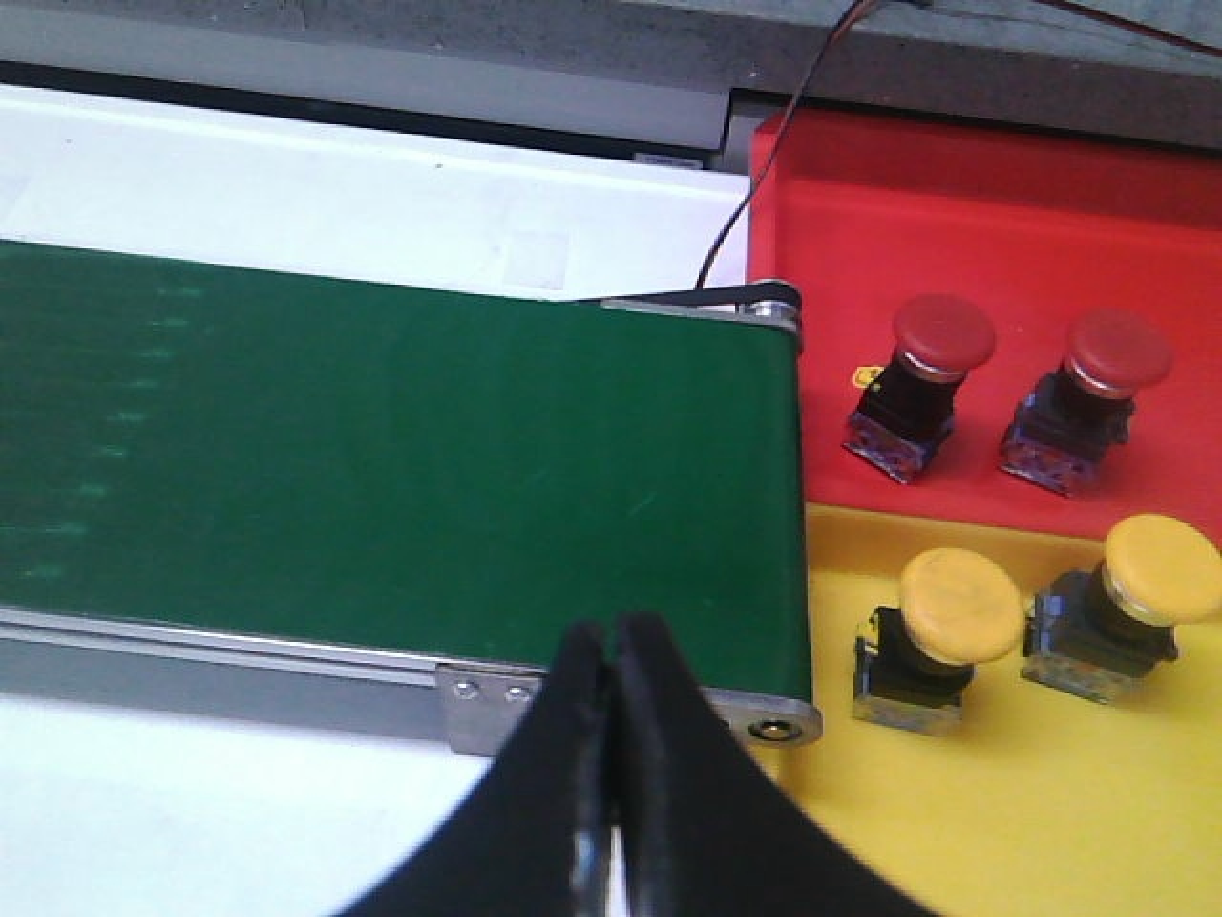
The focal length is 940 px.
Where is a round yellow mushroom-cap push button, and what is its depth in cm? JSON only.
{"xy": [961, 606], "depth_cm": 28.7}
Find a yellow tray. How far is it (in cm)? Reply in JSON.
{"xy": [1066, 803], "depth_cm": 32.9}
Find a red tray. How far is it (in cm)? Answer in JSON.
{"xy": [881, 209], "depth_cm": 51.7}
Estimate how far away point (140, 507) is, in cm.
29.8
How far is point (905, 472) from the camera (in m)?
0.398
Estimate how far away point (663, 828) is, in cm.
7.1
